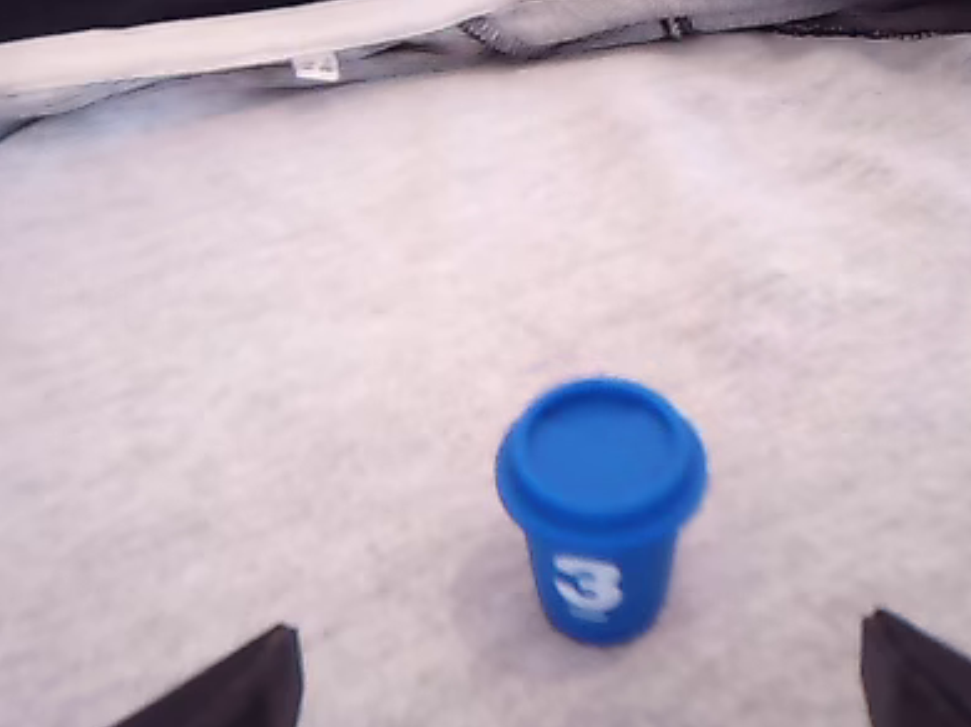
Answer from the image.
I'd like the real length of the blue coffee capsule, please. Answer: 0.045 metres
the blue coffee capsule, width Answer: 0.032 metres
